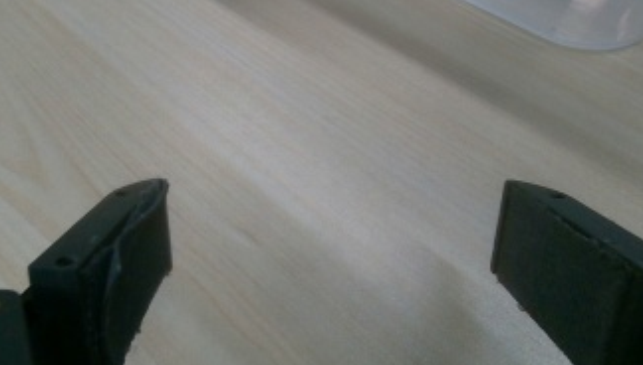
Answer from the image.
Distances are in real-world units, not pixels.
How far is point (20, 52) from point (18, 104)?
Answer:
1.0 in
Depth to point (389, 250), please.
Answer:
5.1 in
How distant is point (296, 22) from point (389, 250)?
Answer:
3.7 in
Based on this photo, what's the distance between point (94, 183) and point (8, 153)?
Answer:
1.5 in
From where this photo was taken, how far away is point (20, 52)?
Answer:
6.4 in
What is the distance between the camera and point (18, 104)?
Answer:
6.0 in
